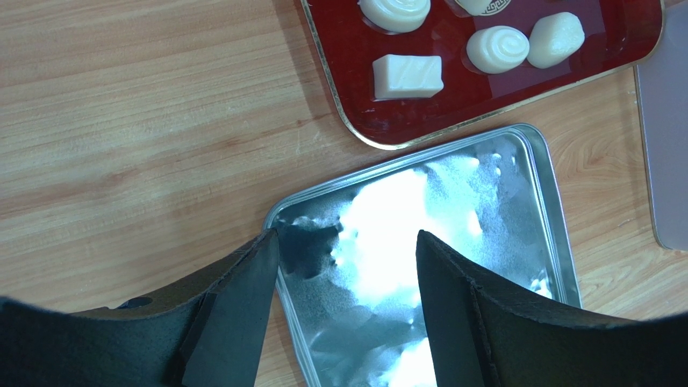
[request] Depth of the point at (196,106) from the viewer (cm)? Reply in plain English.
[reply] The camera is 17.2 centimetres from the point at (196,106).
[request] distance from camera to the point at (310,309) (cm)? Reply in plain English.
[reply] Around 19.3 centimetres.
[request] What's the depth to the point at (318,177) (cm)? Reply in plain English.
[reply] Roughly 19.2 centimetres.
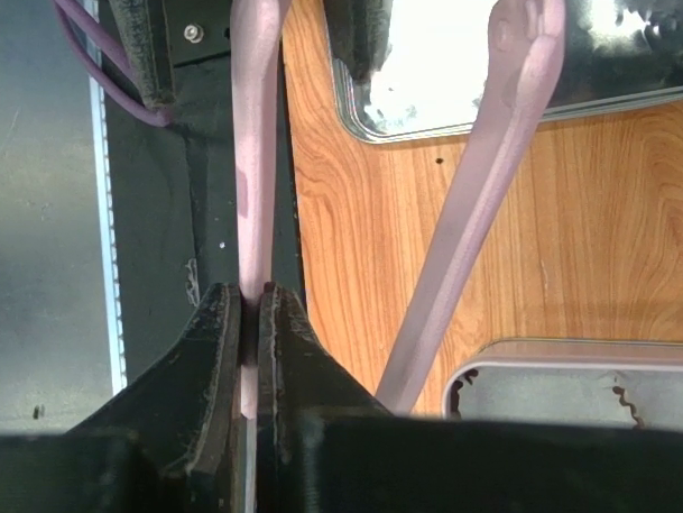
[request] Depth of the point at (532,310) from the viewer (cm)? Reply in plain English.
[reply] The camera is 34.2 centimetres from the point at (532,310).
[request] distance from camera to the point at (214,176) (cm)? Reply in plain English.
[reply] Around 39.6 centimetres.
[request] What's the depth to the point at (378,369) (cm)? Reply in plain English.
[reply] Roughly 36.9 centimetres.
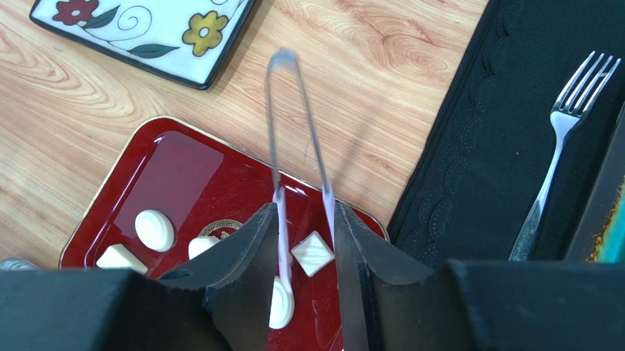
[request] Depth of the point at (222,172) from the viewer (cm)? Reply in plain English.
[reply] The camera is 29.0 centimetres from the point at (222,172).
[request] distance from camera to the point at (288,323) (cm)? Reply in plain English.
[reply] Around 26.0 centimetres.
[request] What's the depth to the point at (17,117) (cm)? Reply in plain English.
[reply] Roughly 32.1 centimetres.
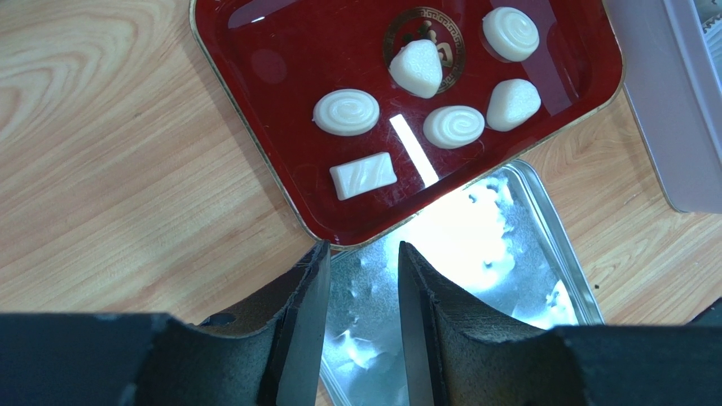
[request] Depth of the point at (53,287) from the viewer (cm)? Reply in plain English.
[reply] The camera is 19.7 centimetres from the point at (53,287).
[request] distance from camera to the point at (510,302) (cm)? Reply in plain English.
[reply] Around 25.4 centimetres.
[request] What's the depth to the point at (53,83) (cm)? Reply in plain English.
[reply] Roughly 19.2 centimetres.
